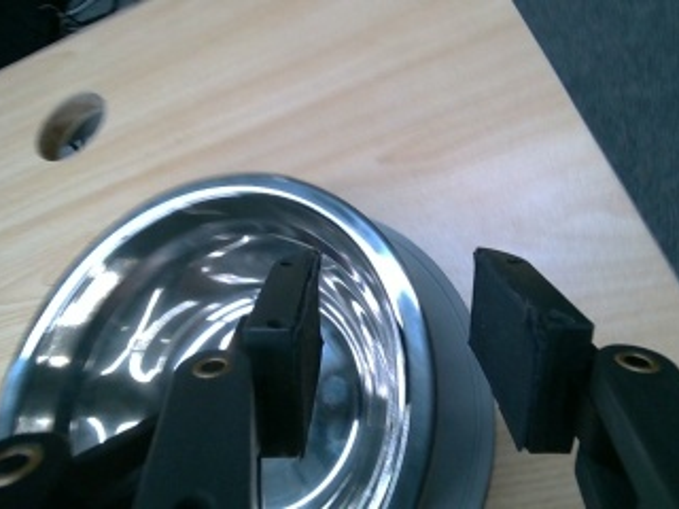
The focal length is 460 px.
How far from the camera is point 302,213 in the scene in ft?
0.486

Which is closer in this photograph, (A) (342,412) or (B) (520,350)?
(B) (520,350)

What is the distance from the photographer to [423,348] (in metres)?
0.118

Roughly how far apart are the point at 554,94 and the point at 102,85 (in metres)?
0.260

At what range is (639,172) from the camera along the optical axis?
2.515ft

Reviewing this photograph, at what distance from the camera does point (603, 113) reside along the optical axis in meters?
0.827

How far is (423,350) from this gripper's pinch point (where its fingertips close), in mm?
19

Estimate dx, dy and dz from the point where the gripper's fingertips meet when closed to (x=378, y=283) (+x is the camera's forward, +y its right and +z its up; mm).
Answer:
(18, -3, 0)

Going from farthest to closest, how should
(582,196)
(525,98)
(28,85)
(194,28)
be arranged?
(28,85), (194,28), (525,98), (582,196)

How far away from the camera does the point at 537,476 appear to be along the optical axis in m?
0.139

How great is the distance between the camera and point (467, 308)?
0.539ft

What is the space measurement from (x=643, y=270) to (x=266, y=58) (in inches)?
8.18

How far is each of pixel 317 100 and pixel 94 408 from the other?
16.3cm

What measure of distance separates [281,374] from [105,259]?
11.7cm

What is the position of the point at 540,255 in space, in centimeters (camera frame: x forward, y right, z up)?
(16.5, 7.3, 0.0)

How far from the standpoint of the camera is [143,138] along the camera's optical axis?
0.848 feet

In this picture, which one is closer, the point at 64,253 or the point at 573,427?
the point at 573,427

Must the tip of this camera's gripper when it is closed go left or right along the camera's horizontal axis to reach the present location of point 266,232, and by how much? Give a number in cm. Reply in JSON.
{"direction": "left", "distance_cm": 4.0}

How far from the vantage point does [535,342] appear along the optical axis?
71 mm

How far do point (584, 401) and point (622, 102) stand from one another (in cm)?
94.5

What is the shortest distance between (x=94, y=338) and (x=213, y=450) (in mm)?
134

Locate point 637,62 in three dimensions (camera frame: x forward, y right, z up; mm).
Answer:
(844, 565, 364)

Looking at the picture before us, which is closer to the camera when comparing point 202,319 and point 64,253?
point 202,319

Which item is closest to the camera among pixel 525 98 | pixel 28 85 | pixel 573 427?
pixel 573 427

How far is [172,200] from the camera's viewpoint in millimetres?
160

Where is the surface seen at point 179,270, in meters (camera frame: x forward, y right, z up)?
(0.172, -0.059, -0.006)

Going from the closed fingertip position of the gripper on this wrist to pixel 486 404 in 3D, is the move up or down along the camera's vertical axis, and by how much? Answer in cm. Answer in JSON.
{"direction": "down", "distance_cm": 4.0}
